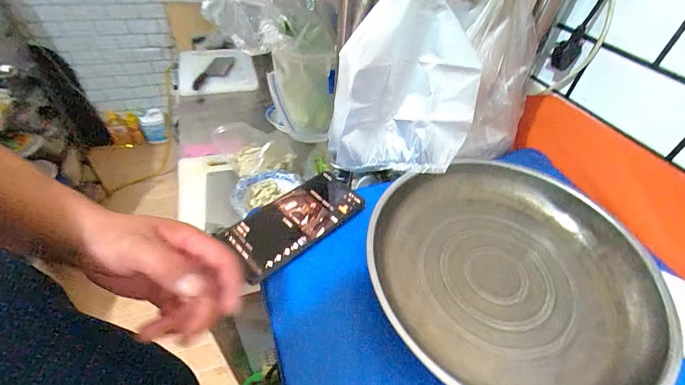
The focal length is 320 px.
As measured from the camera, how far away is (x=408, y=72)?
0.361m

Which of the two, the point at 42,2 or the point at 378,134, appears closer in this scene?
the point at 378,134

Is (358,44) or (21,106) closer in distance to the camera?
(358,44)

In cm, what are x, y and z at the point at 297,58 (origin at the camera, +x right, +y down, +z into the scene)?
(-5.8, -17.5, 42.0)

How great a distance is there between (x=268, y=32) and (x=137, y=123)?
6.716 feet

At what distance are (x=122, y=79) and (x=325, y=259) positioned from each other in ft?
7.116

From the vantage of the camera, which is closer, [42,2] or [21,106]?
[21,106]

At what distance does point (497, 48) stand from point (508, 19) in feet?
0.104

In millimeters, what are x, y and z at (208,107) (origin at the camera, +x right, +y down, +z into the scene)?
(-462, -293, 1115)

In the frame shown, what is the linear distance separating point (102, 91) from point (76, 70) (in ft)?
0.502

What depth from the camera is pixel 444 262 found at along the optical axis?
0.354 m

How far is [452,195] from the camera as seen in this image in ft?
1.296

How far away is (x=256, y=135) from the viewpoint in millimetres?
801

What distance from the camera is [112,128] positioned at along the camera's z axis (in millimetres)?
2071

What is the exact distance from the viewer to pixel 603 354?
284 mm

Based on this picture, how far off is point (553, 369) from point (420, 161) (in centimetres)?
23.7

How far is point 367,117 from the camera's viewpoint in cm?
37.4

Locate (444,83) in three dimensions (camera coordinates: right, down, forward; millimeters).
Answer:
(116, -125, 369)

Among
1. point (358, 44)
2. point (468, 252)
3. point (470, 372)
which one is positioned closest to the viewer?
point (470, 372)

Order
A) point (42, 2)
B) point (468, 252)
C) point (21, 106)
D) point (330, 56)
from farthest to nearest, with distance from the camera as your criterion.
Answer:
point (42, 2), point (21, 106), point (330, 56), point (468, 252)

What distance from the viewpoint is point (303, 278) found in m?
0.321

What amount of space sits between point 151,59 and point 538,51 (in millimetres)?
2056

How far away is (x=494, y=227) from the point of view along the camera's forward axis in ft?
1.267
